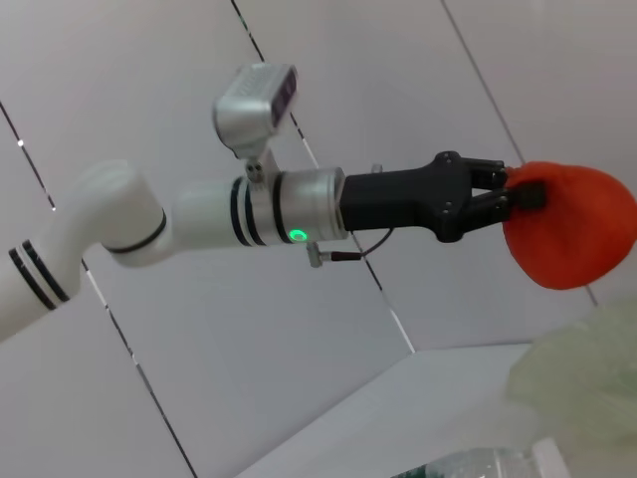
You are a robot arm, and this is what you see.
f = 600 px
* **point (2, 91) depth value (cm):** 86
* **point (263, 271) to point (2, 91) dist (cm):** 46
* **depth of point (181, 294) (cm):** 92
* **Distance (point (500, 456), point (46, 197)) (cm):** 71
* **point (263, 271) range from camera (cm):** 97
* **depth at point (500, 456) (cm):** 44
* **point (432, 185) vs point (46, 197) nearer:** point (432, 185)
* **depth at point (210, 378) (cm):** 92
